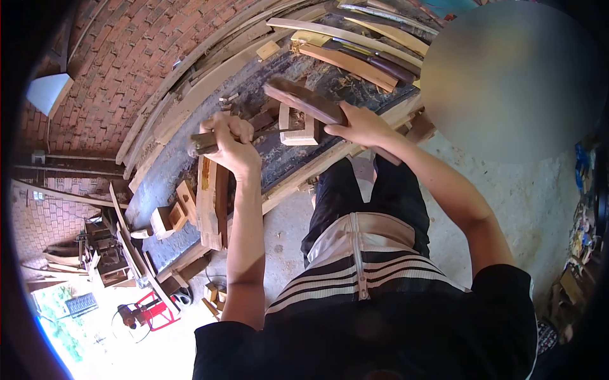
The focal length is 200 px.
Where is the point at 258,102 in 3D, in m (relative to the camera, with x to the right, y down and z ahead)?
(-0.154, -0.265, 0.525)

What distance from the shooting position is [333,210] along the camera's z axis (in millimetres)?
534

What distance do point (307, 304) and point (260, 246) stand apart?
174mm

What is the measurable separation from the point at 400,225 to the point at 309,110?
30.9cm

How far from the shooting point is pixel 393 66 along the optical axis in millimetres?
394

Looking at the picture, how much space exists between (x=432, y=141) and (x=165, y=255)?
1.501m

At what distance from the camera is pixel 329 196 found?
599mm

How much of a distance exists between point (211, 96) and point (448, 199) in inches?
28.06

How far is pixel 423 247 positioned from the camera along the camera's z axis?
361 mm

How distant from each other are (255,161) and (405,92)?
425 mm

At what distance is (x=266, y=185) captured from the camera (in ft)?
1.713

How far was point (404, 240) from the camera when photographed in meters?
0.356

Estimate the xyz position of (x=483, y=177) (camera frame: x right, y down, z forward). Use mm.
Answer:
(1199, -103, 953)

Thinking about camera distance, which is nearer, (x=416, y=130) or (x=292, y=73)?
(x=292, y=73)

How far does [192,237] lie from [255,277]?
0.389 m

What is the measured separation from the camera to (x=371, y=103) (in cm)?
44.5

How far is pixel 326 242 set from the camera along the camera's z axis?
0.409 m

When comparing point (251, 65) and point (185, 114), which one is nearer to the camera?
point (251, 65)

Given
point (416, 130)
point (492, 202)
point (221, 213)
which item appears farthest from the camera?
point (492, 202)

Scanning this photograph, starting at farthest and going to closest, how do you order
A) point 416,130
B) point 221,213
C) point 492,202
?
point 492,202 → point 416,130 → point 221,213

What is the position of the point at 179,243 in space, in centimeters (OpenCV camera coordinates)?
(-49.3, 19.4, 59.6)

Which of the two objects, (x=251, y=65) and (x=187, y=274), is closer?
(x=251, y=65)

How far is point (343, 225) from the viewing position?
408mm
